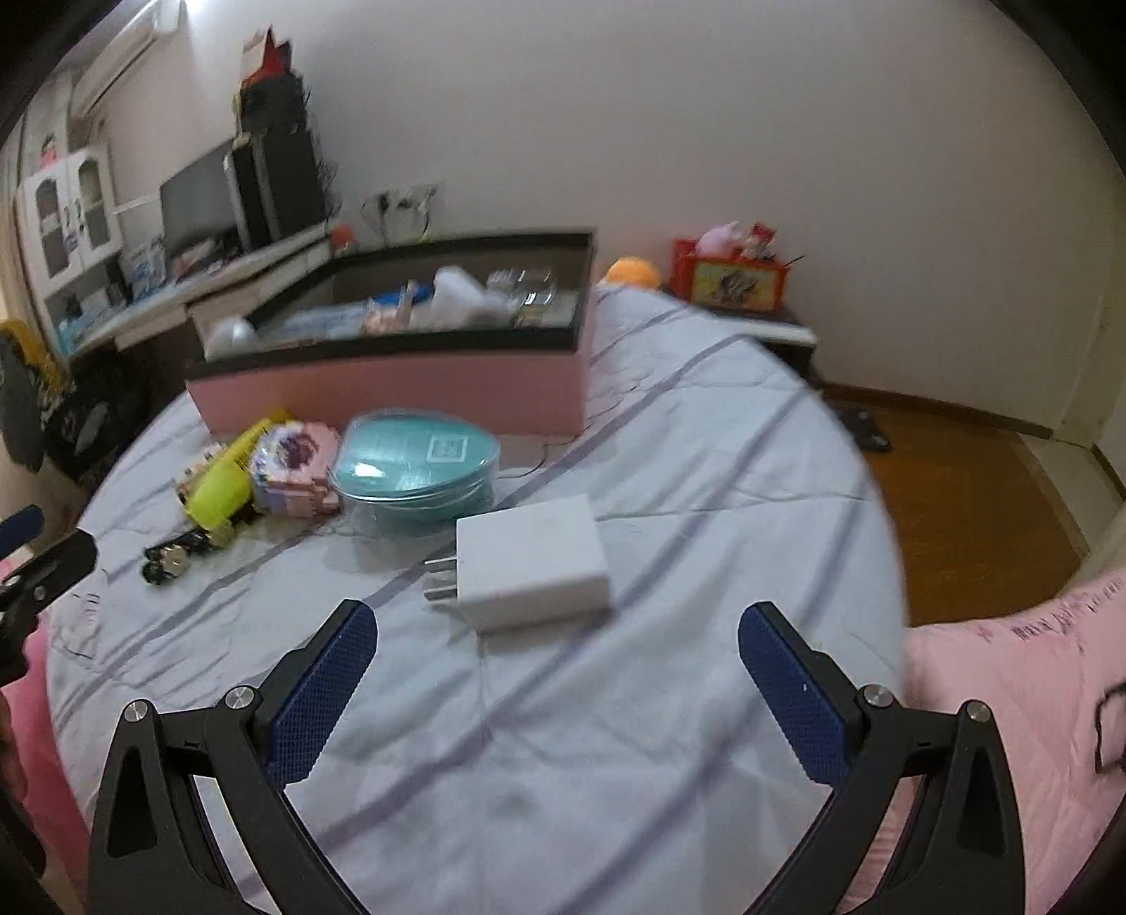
Suppose someone exchanges the positions of the white plug adapter at x=528, y=559 and the yellow tube at x=222, y=478; where would the yellow tube at x=222, y=478 sit relative to the white plug adapter at x=528, y=559 in the photo, left or right?
Answer:
right
To stack the yellow tube at x=222, y=478 on top of the white plug adapter at x=528, y=559, which way across the picture must the yellow tube at x=222, y=478 be moved, right or left?
Answer:
right
